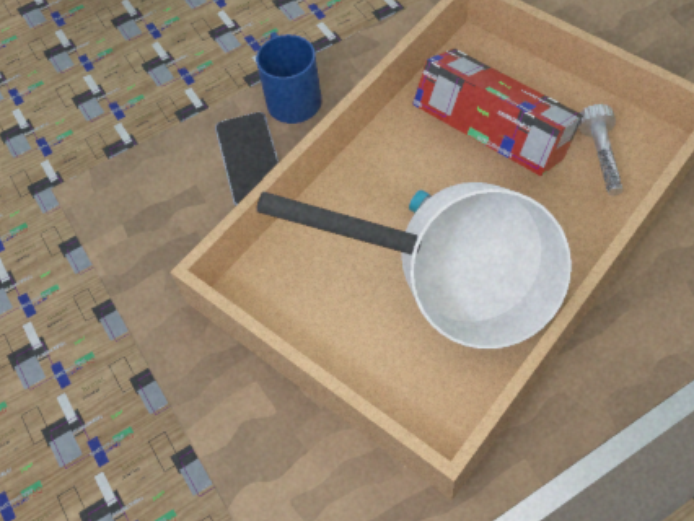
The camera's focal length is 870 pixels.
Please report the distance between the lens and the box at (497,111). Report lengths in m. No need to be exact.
1.09 m
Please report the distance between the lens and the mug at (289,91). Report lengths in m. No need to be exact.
1.15 m
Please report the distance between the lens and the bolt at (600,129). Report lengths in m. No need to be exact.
1.12 m
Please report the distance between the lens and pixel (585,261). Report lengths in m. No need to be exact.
1.07 m
